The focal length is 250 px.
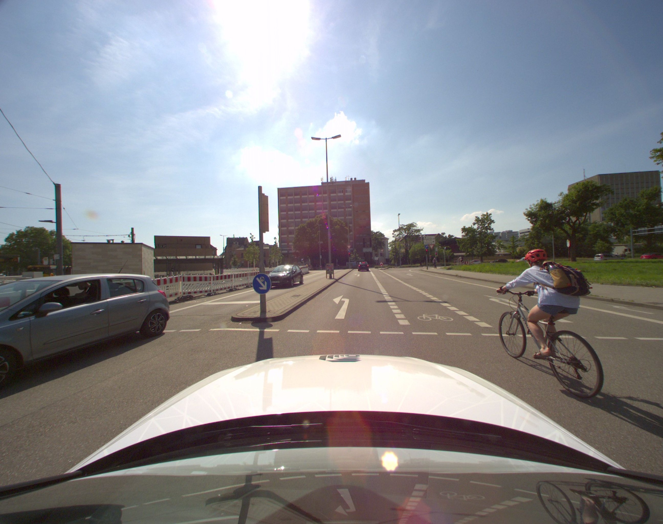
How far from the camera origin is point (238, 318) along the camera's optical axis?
6560 millimetres

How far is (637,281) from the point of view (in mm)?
11295

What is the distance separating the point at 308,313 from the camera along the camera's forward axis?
752 centimetres

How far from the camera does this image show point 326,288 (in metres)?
14.1

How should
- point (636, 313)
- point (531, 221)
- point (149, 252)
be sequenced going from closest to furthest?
point (636, 313) < point (149, 252) < point (531, 221)

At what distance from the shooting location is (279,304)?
8.33 meters

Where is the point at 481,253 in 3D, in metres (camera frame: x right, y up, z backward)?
(39.04, 1.96, -66.74)

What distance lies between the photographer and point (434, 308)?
785 centimetres

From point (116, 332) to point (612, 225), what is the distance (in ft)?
352

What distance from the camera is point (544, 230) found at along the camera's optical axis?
1393 inches

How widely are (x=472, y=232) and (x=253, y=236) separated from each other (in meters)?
69.9

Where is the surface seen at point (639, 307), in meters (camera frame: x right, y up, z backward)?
(9.45, -1.43, -7.73)

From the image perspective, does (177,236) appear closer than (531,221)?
No

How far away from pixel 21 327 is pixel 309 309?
5803mm

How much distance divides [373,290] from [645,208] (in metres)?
97.2

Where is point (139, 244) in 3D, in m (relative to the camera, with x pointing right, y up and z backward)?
(-10.64, 0.83, -13.38)

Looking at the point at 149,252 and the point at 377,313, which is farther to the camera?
the point at 149,252

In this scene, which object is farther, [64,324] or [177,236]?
[177,236]

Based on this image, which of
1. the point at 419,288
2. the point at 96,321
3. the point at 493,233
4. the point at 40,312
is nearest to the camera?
the point at 40,312

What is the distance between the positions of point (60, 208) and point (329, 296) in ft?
62.1

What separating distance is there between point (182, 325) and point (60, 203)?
697 inches

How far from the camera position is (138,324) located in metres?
5.13

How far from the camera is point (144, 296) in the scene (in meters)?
5.31
